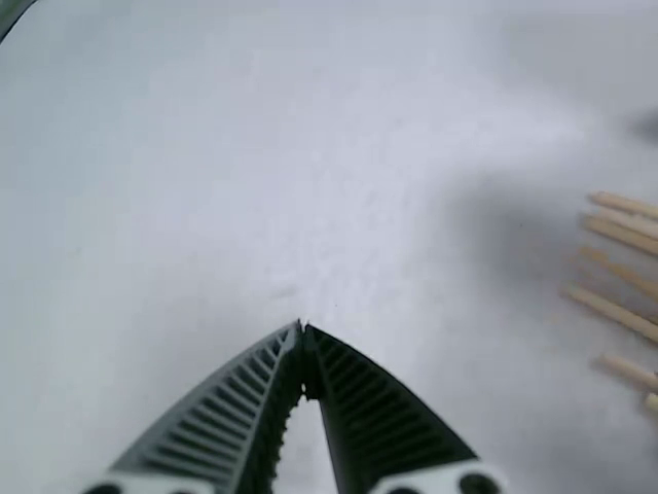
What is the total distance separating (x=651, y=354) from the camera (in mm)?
169

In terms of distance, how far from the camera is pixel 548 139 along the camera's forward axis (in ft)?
0.72

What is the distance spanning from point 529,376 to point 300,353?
0.334ft

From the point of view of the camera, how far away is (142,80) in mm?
301

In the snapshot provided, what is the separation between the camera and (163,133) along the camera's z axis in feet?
0.90

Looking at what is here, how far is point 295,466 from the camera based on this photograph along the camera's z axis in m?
0.18

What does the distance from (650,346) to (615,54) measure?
0.490 feet

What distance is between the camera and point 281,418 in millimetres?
103

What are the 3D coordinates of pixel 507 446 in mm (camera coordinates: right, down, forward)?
(67, 73, 167)

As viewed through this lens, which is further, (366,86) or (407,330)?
(366,86)

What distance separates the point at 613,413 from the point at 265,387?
134mm

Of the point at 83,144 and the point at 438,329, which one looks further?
the point at 83,144

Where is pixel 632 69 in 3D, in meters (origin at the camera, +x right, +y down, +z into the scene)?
(0.154, -0.084, 0.228)

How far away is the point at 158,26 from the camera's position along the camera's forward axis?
32.5 centimetres

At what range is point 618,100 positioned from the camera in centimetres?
22.1

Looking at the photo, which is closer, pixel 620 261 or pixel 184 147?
pixel 620 261

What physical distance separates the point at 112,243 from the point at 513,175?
20.1 centimetres

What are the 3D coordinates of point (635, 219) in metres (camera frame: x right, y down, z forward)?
(0.129, -0.009, 0.190)

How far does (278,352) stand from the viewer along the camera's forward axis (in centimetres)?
11.8

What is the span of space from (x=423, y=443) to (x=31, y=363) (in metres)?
0.20

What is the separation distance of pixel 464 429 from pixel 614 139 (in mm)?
145
